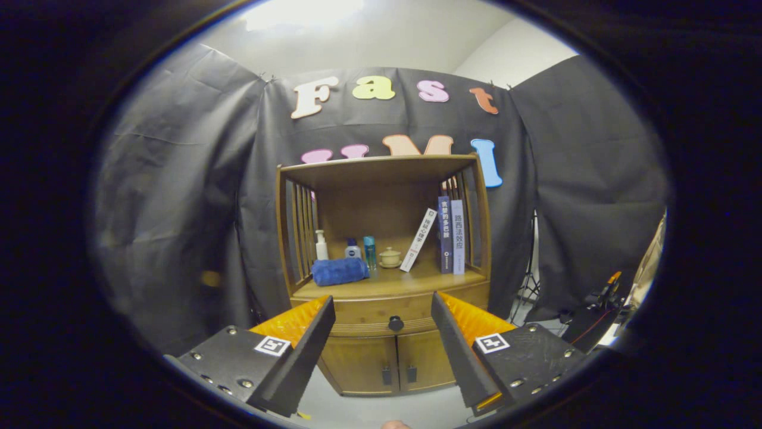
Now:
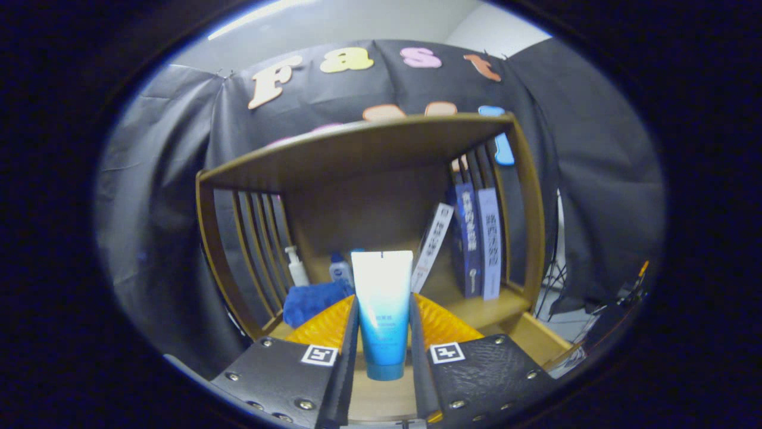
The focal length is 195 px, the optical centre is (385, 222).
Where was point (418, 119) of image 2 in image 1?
[420, 156]
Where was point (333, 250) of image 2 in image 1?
[348, 236]
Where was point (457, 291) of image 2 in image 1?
[436, 268]
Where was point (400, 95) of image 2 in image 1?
[412, 126]
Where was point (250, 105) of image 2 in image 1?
[293, 115]
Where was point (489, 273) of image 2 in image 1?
[456, 254]
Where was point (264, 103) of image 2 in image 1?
[305, 116]
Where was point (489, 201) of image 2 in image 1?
[457, 207]
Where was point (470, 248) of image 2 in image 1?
[445, 236]
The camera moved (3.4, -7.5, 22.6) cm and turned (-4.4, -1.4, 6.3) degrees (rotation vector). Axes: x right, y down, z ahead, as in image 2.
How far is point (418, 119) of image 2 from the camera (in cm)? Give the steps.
Match in image 1: (420, 156)
Lens distortion: too large to triangulate
Depth by eye ~ 23.3 cm
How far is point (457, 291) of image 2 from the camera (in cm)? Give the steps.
Match in image 1: (436, 268)
Lens distortion: too large to triangulate
Depth by eye ~ 41.5 cm
